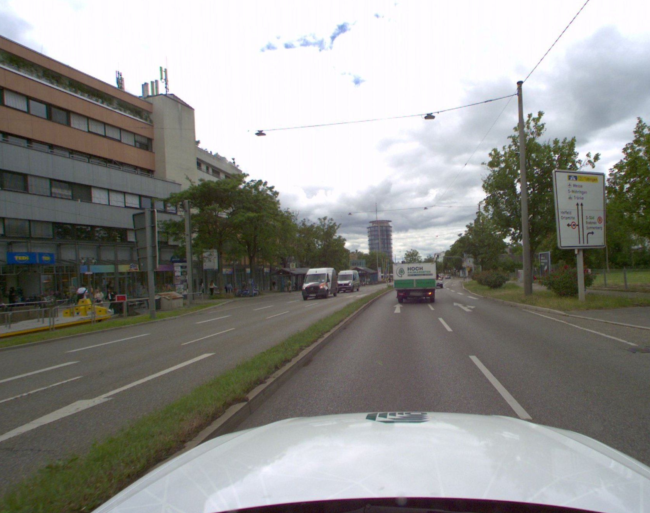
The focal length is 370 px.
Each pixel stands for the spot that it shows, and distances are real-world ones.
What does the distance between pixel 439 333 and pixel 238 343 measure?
5.08 m

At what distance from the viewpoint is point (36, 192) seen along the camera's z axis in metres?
37.5

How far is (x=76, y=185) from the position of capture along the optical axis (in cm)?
4044

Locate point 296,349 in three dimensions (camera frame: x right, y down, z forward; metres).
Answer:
(-0.44, 1.68, 6.97)

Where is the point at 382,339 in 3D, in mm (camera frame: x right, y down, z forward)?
(1396, 1934, 8615)

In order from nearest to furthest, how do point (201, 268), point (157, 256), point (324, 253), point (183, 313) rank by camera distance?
point (157, 256) < point (183, 313) < point (201, 268) < point (324, 253)

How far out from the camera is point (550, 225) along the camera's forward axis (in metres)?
16.7

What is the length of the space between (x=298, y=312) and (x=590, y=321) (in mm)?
12204

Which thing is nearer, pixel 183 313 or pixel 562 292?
pixel 562 292

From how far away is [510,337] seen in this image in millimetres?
7966

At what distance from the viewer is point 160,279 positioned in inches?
1834

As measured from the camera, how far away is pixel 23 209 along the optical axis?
36.3m

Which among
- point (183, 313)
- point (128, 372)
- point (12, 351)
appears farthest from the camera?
point (183, 313)

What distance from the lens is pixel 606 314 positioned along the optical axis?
10.0 metres

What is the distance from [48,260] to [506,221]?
116 feet

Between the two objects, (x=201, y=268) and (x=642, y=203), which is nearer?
(x=642, y=203)

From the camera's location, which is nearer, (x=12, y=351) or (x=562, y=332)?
(x=562, y=332)

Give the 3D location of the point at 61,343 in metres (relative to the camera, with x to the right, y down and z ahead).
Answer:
(-8.32, 2.85, 13.87)

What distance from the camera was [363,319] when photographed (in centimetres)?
1280

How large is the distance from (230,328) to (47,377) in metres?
5.97

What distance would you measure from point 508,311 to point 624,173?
33.8 ft

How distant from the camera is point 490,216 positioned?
2083cm

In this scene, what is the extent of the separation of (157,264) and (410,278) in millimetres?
12603
